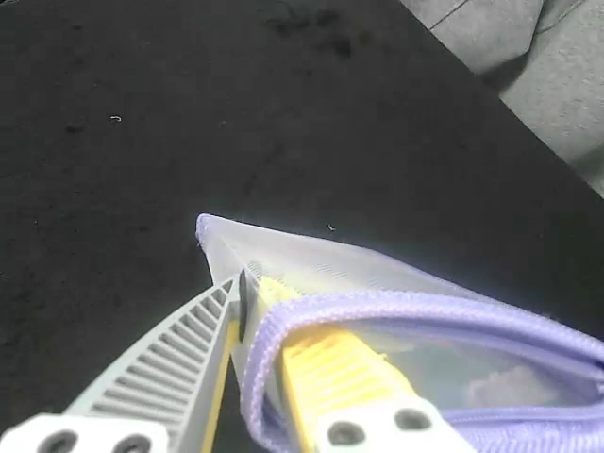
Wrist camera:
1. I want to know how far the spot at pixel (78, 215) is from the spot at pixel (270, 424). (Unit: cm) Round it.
26 cm
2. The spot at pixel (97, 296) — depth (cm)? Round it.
28 cm
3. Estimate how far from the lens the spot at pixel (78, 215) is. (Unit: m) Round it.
0.31 m
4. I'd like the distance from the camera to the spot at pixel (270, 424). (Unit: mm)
109 mm
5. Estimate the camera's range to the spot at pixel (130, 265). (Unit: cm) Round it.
30 cm
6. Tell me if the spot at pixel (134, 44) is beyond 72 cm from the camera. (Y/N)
N
